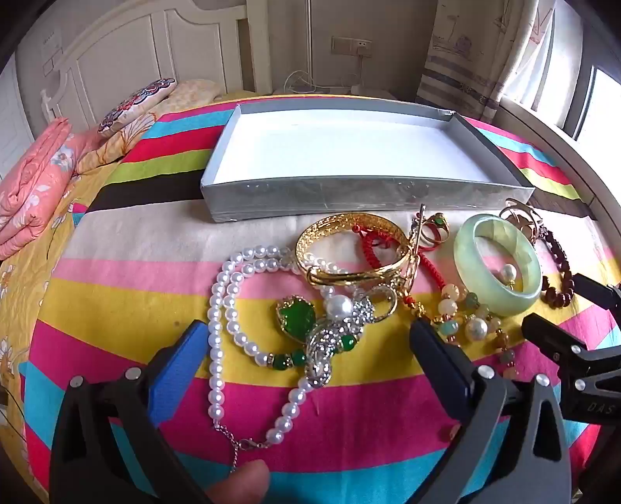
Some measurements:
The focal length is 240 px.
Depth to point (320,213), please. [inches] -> around 6.4 inches
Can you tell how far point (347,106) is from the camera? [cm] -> around 25.2 centimetres
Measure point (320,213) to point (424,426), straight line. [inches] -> around 5.7 inches
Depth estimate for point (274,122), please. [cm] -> around 25.1 centimetres
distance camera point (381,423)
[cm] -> around 8.6 centimetres
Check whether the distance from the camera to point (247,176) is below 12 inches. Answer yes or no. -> yes
